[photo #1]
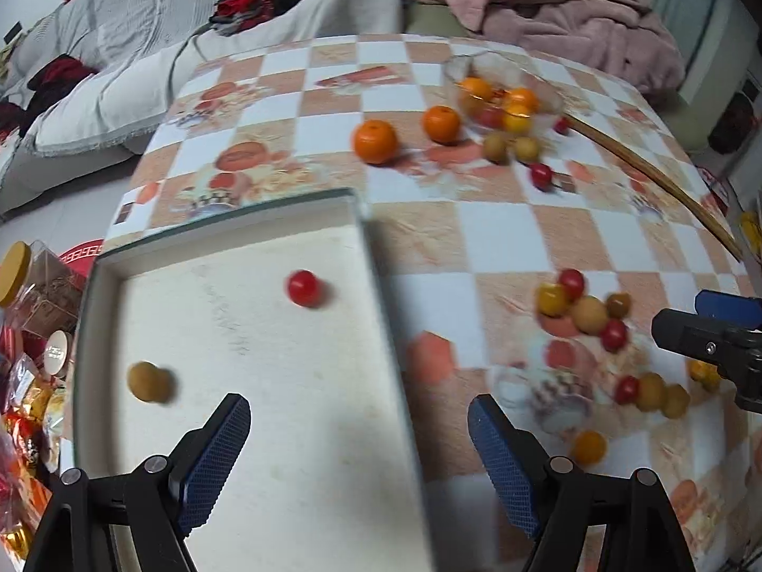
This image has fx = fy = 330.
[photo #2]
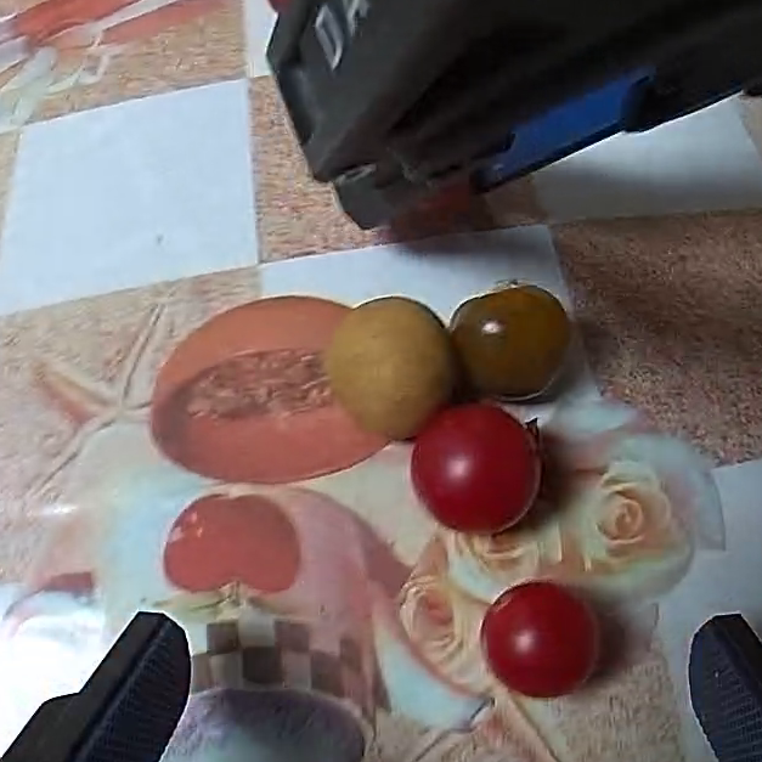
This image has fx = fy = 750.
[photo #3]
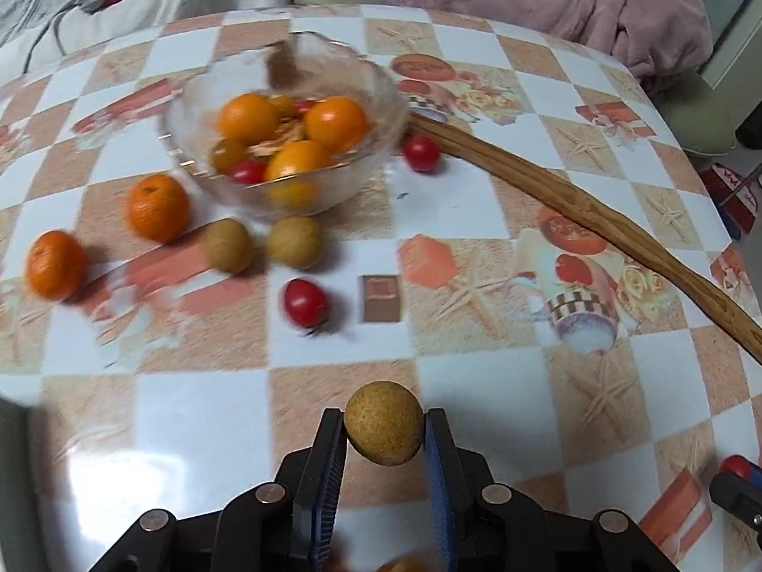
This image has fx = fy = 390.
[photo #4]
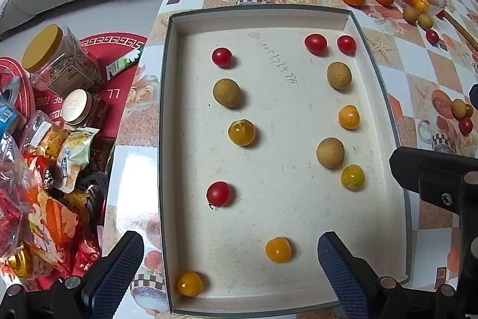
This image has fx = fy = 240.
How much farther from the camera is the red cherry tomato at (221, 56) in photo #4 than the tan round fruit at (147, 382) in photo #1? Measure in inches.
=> 1.9 in.
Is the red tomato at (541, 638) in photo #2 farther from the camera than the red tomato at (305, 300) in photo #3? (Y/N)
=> N.
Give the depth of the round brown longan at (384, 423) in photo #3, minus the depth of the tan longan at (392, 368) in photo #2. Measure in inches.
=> -0.9 in.
